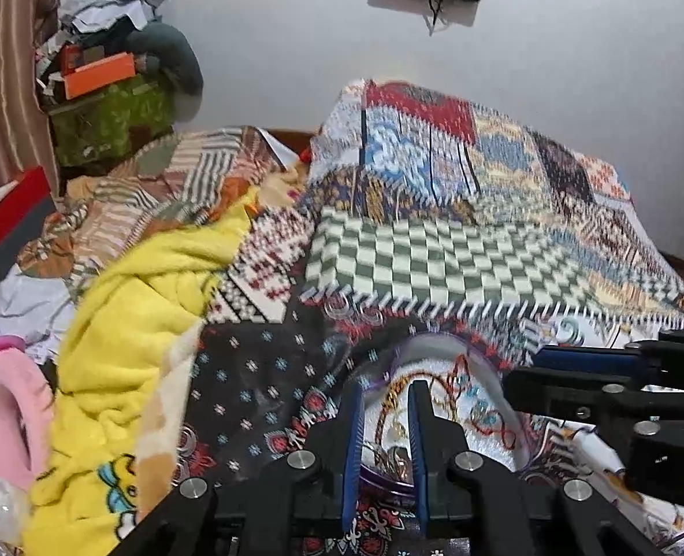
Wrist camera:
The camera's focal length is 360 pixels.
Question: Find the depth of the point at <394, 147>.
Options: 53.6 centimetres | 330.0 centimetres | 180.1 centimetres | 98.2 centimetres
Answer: 53.6 centimetres

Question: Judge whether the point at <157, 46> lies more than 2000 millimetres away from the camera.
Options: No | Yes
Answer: No

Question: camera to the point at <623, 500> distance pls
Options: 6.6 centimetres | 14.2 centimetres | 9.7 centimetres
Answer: 14.2 centimetres

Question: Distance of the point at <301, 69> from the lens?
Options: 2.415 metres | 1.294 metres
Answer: 1.294 metres

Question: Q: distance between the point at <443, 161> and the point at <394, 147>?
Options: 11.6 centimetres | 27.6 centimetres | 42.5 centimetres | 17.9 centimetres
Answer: 11.6 centimetres

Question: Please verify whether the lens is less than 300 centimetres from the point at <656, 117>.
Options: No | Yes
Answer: Yes

